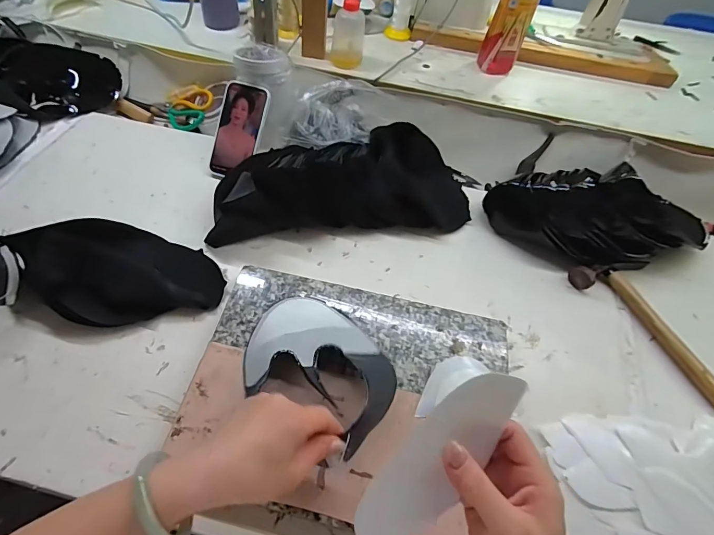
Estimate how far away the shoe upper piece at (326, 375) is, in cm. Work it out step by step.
Opposite edges: (254, 327), (386, 414)
Actual size parallel to the image plane ~ 18.7 cm
Apparent size = sqrt((386 - 254)**2 + (414 - 327)**2) = 158 px
Focal length ~ 390 px
Distance = focal length * actual size / apparent size = 390 * 18.7 / 158 = 46.2 cm
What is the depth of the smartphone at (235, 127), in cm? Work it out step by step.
Opposite edges: (244, 83), (224, 174)
Actual size parallel to the image plane ~ 16.6 cm
Apparent size = sqrt((244 - 224)**2 + (174 - 83)**2) = 93 px
Distance = focal length * actual size / apparent size = 390 * 16.6 / 93 = 69.6 cm
